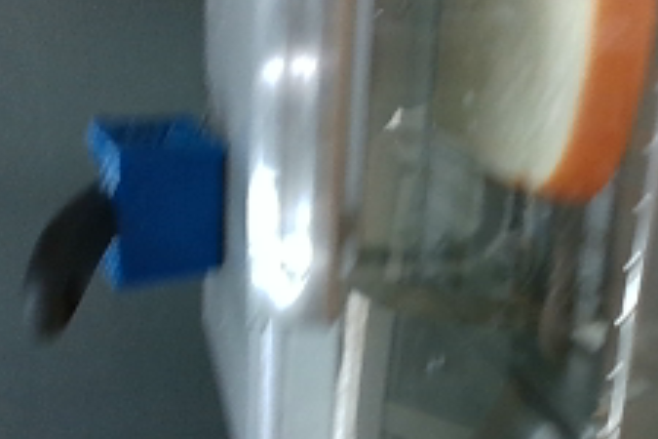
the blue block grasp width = 1.5 inches.
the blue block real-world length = 2.5 inches.
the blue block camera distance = 12.5 inches.
